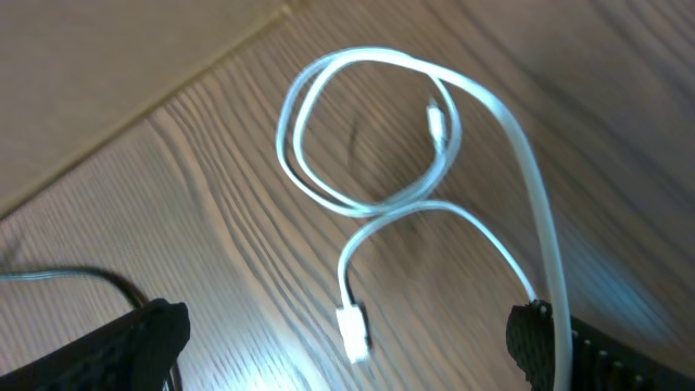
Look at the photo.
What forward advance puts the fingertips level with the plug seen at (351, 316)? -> 3.3 in
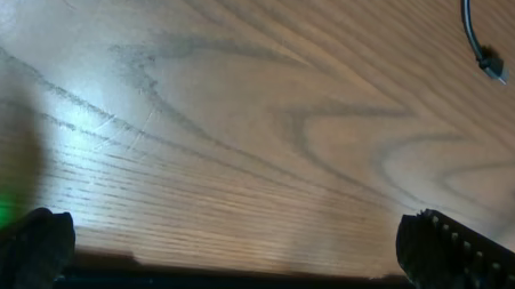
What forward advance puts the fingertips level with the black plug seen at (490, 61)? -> 7.3 in
